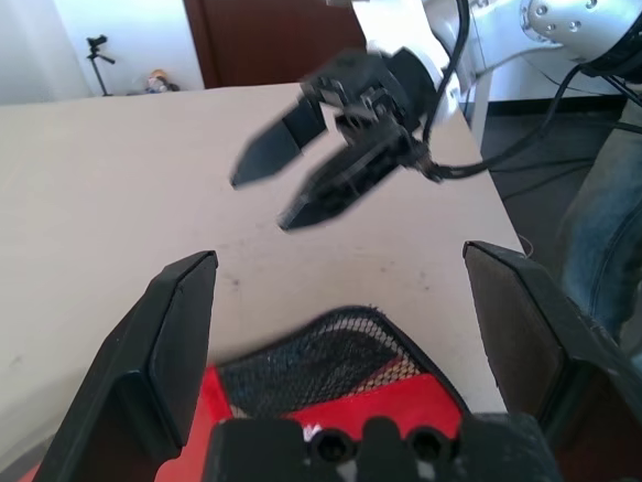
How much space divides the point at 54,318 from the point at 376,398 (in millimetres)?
246

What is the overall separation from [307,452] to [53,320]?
1.070 feet

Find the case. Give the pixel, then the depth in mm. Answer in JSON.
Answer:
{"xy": [343, 366], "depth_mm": 265}

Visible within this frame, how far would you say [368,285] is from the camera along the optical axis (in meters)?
0.336

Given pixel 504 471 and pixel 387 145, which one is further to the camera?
pixel 387 145

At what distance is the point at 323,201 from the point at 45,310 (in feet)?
0.809

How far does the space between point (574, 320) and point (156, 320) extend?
0.081 metres

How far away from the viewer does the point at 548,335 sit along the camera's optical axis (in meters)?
0.080

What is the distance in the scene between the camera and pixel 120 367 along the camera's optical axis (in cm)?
7.7

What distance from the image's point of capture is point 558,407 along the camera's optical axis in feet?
0.254

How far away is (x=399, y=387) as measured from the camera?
0.810 feet

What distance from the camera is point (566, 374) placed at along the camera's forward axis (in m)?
0.075

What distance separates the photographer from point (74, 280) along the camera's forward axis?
35.1 centimetres

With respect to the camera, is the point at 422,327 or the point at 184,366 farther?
the point at 422,327

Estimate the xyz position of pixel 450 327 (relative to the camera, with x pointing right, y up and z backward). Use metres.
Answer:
(0.089, -0.059, -0.300)

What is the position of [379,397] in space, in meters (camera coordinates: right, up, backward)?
(0.033, -0.088, -0.244)

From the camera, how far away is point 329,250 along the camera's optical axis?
0.368 meters

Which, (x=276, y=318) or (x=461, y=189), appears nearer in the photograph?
(x=276, y=318)
